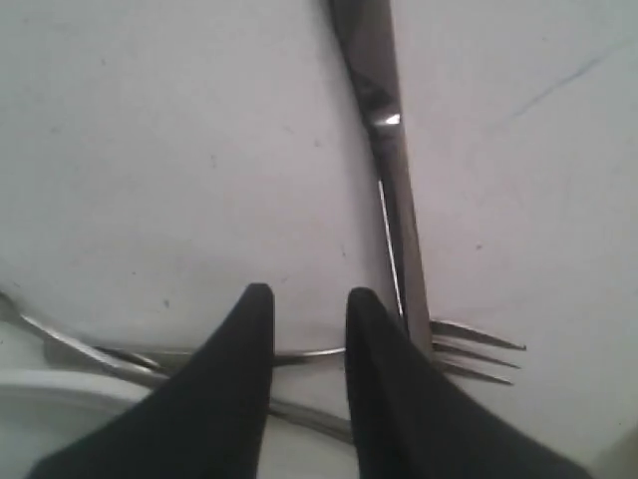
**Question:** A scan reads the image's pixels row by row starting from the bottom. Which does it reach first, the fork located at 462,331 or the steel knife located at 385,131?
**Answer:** The fork

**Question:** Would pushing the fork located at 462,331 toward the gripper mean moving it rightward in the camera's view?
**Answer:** No

